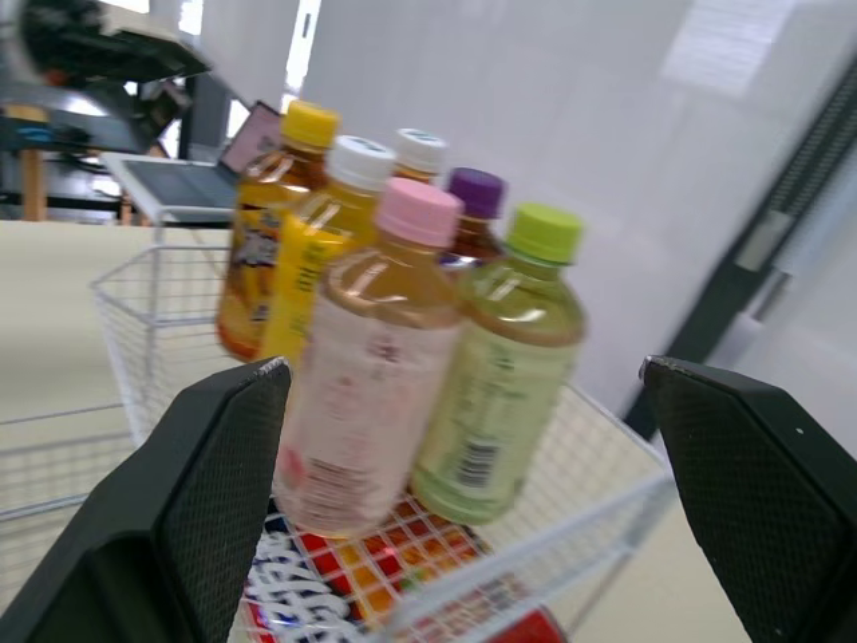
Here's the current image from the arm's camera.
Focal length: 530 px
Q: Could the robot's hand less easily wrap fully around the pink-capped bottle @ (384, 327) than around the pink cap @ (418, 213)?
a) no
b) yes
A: b) yes
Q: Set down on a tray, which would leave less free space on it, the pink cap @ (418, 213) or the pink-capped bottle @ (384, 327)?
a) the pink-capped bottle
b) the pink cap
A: a) the pink-capped bottle
